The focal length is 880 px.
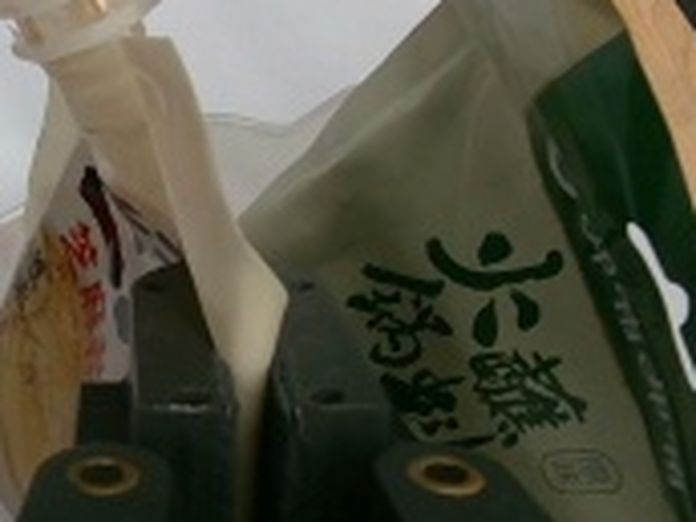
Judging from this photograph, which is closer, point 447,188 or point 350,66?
point 447,188

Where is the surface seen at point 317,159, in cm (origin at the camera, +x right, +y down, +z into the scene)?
(-0.8, -2.3, 20.0)

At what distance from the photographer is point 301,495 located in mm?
79

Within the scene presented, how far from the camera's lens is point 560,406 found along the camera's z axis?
177mm

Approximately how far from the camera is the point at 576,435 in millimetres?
177

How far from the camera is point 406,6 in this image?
12.62 inches

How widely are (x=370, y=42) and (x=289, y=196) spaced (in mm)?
126

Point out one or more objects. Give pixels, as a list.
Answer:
- pouch (159,224)

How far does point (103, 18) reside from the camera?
8.5cm

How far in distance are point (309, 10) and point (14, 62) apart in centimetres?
10.3

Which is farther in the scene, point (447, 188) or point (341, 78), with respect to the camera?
point (341, 78)

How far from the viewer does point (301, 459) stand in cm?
7.8

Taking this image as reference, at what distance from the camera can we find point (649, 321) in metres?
0.145

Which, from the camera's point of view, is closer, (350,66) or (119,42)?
(119,42)

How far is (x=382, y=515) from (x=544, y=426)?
0.376ft

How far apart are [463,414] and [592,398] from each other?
2.9 centimetres

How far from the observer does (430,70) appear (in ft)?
0.594

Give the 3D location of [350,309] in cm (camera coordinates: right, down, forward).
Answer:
(0.0, 1.1, 19.9)
